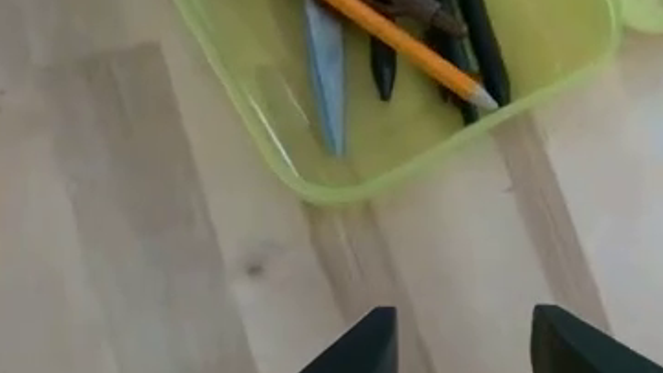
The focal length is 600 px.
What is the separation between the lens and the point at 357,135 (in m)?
0.233

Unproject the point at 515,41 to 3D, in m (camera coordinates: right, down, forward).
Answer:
(0.076, -0.060, 0.243)

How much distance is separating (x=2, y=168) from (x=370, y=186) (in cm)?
12.7

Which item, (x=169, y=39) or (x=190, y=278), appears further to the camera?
(x=169, y=39)

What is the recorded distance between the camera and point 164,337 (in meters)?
0.213

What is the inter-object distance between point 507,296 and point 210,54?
0.145 metres

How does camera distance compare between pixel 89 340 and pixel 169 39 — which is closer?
pixel 89 340

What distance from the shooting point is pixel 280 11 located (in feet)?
0.802

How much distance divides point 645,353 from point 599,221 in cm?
5.5

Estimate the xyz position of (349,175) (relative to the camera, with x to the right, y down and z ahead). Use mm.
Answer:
(8, -4, 229)

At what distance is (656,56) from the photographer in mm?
248

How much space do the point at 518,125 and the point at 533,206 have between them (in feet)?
0.111

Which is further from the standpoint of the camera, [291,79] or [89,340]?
[291,79]

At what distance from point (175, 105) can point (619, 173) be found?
17.6cm

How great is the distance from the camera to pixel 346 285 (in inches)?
8.63

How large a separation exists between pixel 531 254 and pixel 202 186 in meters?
0.126

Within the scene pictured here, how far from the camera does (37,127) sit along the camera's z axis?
0.758 feet

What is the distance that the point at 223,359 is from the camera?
0.212m

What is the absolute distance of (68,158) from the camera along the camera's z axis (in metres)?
0.228

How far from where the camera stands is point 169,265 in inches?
8.64

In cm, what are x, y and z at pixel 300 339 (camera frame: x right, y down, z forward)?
(-1.1, 5.5, 21.4)
